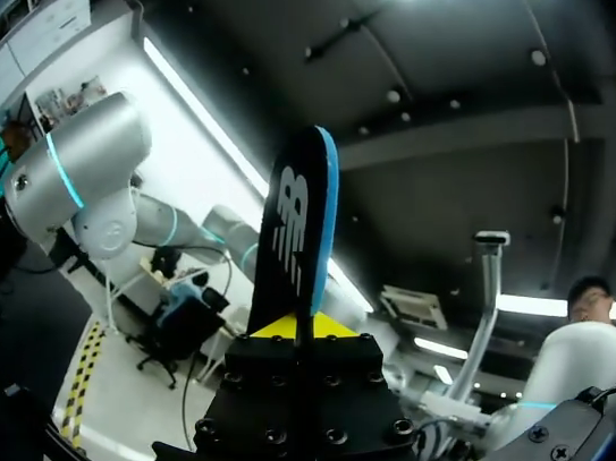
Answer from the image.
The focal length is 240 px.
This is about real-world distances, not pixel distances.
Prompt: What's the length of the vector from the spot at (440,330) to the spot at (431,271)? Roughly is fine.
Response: ~1.3 m

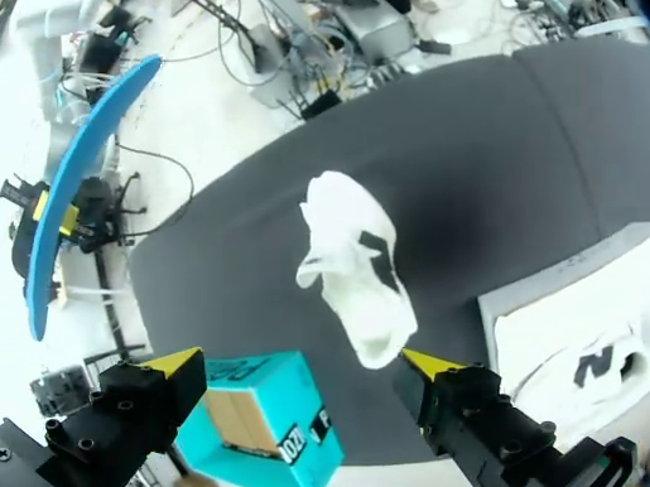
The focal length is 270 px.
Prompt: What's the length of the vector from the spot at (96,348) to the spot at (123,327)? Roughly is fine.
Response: ~0.4 m

